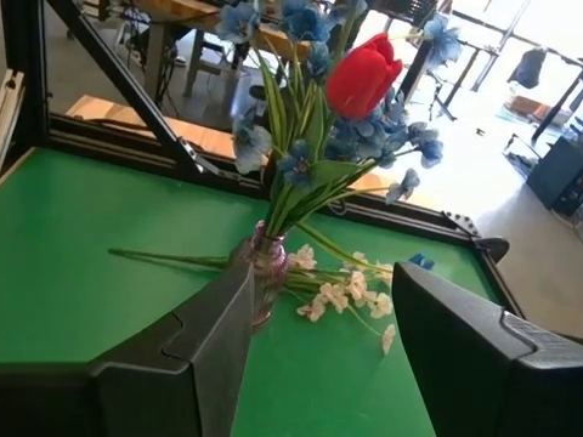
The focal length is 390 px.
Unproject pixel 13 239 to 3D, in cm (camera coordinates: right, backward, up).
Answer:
(-30.3, -42.9, -2.3)

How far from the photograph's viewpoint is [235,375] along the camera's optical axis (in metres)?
0.084

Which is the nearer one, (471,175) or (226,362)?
(226,362)

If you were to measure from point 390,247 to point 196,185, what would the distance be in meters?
0.325

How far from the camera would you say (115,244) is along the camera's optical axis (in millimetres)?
470

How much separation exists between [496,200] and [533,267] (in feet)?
2.422

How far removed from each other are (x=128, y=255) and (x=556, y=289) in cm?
255.3

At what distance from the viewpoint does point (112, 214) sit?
0.506 metres

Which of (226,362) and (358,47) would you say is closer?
(226,362)

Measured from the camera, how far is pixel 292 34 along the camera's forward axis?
0.236 metres

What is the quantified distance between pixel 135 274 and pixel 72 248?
3.07 inches

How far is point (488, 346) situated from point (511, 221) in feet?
10.295

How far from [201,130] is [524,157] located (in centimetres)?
386.0

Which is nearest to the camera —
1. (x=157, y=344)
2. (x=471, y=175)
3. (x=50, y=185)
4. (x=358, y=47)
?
(x=157, y=344)

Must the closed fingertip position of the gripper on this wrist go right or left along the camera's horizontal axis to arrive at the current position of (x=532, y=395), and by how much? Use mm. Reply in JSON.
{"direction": "right", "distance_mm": 22}

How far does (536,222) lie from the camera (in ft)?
9.531

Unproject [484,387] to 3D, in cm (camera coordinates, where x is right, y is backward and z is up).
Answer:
(3.2, -6.5, -2.8)

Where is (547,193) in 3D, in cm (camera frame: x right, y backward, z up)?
(209.9, -317.8, 20.5)

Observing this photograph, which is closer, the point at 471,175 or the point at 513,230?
the point at 513,230

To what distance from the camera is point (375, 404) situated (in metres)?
0.412

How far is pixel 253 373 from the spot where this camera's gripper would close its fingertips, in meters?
0.324

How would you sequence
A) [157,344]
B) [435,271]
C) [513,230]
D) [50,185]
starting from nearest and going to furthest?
[157,344], [50,185], [435,271], [513,230]

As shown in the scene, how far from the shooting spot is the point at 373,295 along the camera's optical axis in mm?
492

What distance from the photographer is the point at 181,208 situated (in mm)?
557

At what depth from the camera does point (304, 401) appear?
15.38 inches

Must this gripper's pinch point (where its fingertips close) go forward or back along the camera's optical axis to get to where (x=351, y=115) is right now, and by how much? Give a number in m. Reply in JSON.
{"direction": "forward", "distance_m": 0.121}

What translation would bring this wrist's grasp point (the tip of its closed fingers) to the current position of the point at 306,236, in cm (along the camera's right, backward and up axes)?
(1.1, -48.8, -0.9)
